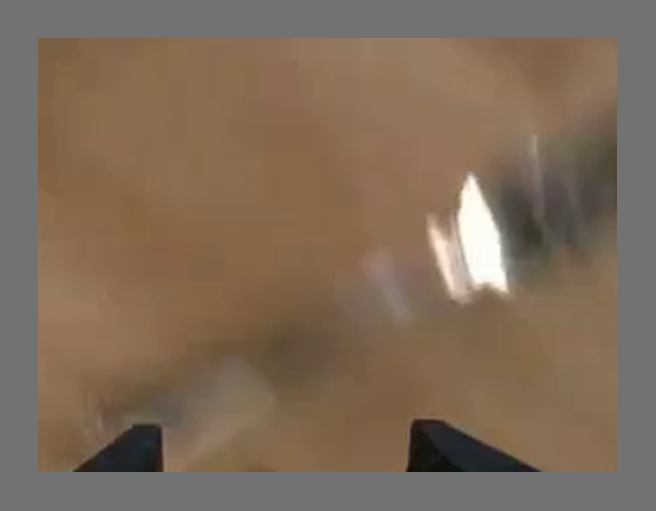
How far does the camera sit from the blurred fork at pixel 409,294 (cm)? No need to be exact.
23
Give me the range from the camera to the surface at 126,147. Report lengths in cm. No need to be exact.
22
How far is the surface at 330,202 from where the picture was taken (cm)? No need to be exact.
23
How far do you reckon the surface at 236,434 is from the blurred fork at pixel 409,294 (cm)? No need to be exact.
7
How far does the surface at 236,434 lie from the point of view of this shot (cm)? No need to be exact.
21
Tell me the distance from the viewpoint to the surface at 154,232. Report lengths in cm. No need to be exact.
22
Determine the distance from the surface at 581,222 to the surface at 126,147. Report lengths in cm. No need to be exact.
14
